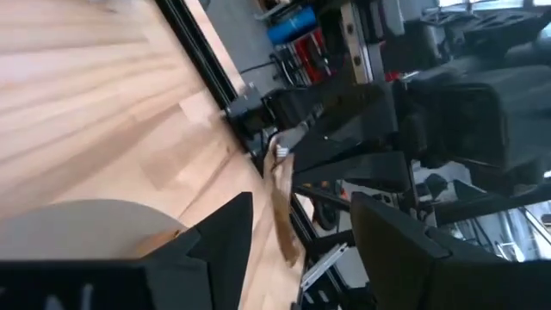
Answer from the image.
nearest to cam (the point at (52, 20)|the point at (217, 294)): point at (217, 294)
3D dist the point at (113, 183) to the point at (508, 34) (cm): 40.5
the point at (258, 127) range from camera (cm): 61.0
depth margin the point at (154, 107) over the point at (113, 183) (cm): 10.4
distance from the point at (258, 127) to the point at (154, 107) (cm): 23.2
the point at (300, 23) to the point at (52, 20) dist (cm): 409.2
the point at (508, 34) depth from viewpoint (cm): 20.1
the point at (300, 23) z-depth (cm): 398.5
